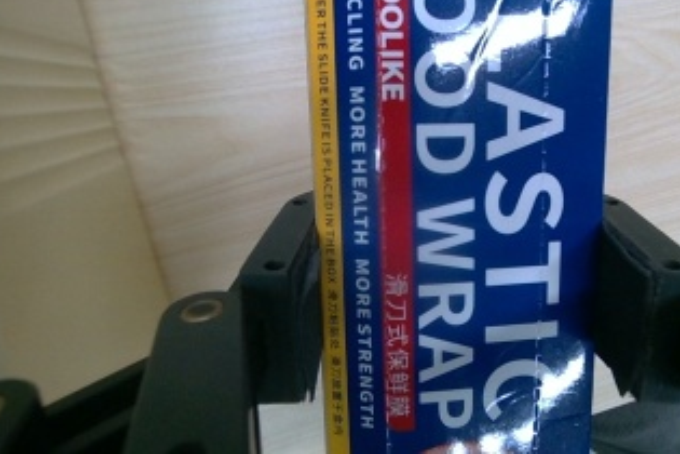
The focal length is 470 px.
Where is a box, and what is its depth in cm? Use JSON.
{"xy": [458, 22], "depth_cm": 8.0}
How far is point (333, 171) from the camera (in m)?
0.082
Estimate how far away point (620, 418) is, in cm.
34.9
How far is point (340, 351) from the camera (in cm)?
8.6
